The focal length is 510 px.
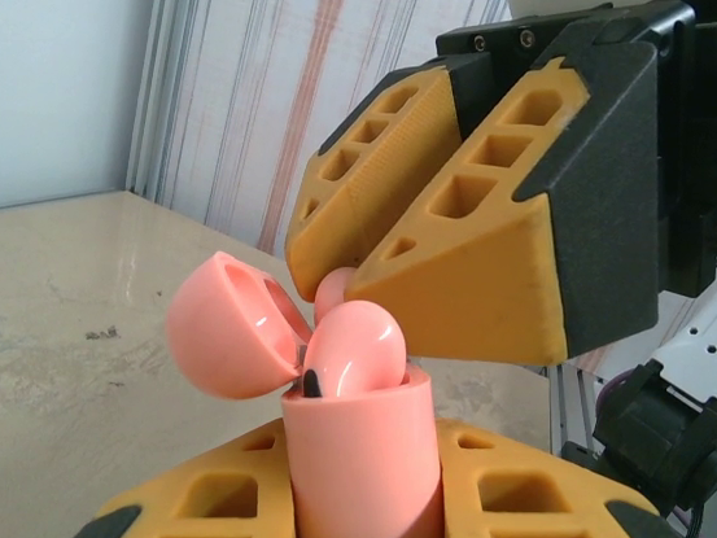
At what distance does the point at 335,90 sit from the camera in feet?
2.430

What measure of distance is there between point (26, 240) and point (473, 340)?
64.2 centimetres

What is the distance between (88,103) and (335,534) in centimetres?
89.3

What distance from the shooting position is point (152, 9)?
822 millimetres

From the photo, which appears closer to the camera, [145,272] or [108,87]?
[145,272]

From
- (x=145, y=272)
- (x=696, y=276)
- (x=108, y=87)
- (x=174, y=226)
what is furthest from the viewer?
(x=108, y=87)

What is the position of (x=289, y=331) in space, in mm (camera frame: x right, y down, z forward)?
(-11, 10, 82)

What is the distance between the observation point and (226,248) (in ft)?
2.408

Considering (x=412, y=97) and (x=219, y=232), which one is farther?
(x=219, y=232)

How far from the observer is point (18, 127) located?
2.305 ft

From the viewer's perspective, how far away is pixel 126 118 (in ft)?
2.889

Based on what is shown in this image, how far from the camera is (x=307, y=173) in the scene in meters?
0.132

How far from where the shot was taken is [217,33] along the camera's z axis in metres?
0.774

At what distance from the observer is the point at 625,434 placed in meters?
0.385

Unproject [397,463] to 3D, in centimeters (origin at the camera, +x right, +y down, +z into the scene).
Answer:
(0.5, 2.4, 6.2)

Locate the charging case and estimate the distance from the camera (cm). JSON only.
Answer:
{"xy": [363, 469], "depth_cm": 6.1}

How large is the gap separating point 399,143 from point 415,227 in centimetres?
3.6
